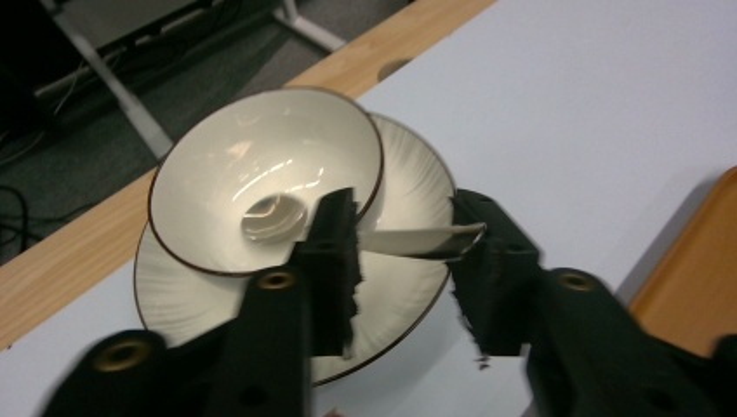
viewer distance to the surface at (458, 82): 30.7 cm
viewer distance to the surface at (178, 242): 17.1 cm
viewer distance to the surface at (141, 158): 131.1 cm
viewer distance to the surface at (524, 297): 7.8 cm
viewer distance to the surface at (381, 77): 35.8 cm
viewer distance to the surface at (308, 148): 22.0 cm
